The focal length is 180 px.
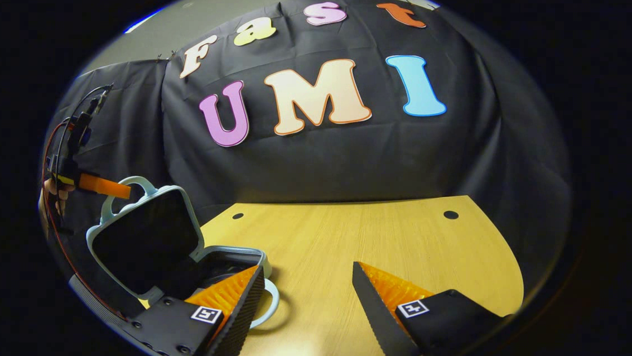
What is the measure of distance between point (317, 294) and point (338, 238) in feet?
0.702

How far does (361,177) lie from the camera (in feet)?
2.165

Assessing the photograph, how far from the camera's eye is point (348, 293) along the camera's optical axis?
0.978 feet

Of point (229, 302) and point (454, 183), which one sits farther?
point (454, 183)

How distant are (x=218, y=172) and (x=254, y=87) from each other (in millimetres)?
467

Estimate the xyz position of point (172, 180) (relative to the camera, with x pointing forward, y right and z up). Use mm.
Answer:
(797, -837, 4)

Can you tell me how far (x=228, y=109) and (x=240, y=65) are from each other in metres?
0.244

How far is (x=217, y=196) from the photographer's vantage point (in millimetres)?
824

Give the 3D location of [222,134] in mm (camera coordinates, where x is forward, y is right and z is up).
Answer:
(674, -395, 222)

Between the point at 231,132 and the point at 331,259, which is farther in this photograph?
the point at 231,132

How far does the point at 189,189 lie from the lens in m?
0.825

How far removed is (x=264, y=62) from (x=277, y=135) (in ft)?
1.225

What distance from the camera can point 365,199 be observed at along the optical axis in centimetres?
68.8

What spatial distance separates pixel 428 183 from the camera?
23.99 inches

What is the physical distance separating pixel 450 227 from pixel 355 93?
0.596 metres

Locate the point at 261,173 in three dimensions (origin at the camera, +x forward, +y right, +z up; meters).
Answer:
(0.730, -0.230, 0.022)

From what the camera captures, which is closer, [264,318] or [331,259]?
[264,318]

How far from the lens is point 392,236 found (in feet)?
1.499

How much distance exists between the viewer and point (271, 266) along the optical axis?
40.8 cm

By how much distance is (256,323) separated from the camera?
0.647ft

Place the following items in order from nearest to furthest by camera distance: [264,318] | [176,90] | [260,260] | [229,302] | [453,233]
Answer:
[229,302]
[264,318]
[260,260]
[453,233]
[176,90]

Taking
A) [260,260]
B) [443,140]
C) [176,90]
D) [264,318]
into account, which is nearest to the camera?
[264,318]

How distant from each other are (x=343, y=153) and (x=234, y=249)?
1.655ft
